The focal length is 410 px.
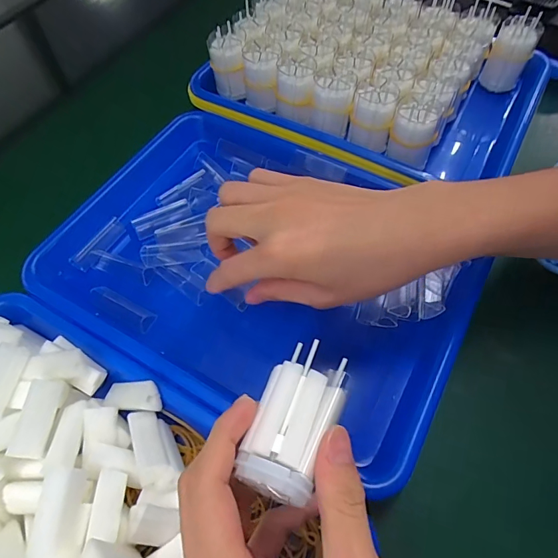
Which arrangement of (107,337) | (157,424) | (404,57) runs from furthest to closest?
(404,57) > (107,337) > (157,424)

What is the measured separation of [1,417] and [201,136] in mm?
307

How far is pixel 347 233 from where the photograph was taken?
0.769 ft

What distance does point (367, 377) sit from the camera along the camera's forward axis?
1.020 ft

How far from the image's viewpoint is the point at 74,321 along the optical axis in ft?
1.01

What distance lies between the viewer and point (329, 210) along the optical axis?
0.794ft

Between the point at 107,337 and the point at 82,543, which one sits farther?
the point at 107,337

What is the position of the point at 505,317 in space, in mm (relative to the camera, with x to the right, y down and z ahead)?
(209, 35, 377)

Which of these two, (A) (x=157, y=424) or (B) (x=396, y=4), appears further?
(B) (x=396, y=4)

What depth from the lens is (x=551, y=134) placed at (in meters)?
0.49

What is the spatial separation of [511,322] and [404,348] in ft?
0.42

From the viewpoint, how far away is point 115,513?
230 millimetres

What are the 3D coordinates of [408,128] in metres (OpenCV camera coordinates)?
(0.111, -0.128, 0.349)

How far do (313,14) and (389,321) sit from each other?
0.34 m

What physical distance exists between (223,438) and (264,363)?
5.52 inches

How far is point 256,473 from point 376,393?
15.2 centimetres

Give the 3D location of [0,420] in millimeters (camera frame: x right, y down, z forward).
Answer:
(-174, 89, 256)

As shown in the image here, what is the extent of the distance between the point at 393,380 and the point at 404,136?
0.689ft

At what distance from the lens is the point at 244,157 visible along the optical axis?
1.361 ft

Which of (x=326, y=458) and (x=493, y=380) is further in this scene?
(x=493, y=380)

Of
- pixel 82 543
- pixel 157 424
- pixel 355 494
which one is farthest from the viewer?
pixel 157 424

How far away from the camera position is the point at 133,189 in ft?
1.34

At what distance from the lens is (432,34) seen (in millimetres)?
410
